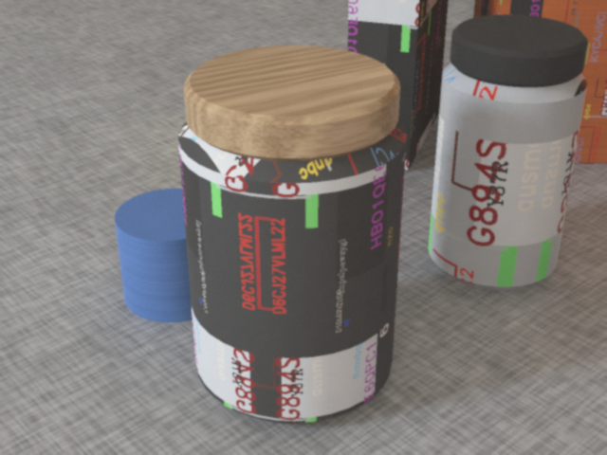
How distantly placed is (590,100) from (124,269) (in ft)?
0.933

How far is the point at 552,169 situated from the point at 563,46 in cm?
5.1

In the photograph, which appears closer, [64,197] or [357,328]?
[357,328]

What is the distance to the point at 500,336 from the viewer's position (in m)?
0.368

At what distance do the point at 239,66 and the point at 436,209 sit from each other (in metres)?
0.137

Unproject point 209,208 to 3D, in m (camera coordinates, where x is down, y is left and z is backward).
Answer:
(-0.006, 0.031, -0.281)

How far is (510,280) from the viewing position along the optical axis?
0.388 m

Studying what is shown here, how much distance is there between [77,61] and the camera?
678mm

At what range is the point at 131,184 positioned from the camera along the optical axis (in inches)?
19.36

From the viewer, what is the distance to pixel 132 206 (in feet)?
1.252

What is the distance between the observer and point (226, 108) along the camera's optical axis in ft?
0.868

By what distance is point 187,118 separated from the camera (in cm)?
28.6

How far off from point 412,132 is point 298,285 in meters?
0.235

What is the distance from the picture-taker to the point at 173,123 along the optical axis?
568 mm

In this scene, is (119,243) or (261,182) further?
(119,243)

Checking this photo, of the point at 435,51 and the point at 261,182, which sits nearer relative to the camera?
the point at 261,182

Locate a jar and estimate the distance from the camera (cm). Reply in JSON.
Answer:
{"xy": [505, 149], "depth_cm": 35.7}

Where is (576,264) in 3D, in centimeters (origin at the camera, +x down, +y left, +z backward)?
(1.8, -13.1, -41.7)
